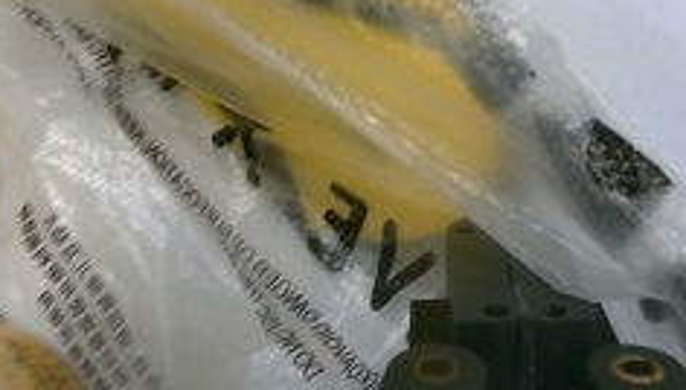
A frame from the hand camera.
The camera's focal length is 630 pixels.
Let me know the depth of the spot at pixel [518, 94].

106 mm

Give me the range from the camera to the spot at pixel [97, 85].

149 mm

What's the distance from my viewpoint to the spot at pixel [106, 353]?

115 mm

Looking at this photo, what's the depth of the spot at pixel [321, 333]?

113 mm

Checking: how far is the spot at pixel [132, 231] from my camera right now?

129 mm

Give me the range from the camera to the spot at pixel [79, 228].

130 mm

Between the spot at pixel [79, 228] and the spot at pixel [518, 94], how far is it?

87 mm

